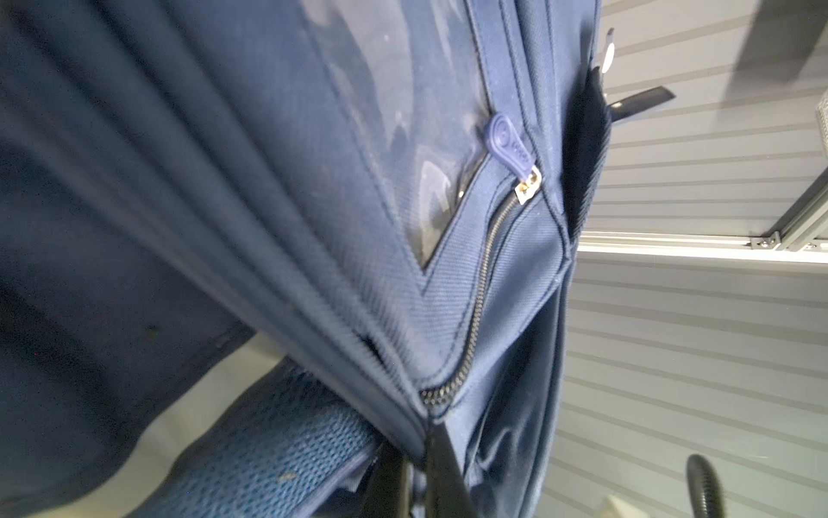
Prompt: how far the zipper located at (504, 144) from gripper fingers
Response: 3.8 in

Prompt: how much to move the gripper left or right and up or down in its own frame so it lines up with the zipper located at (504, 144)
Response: 1.4 in to the right, then 2.9 in up

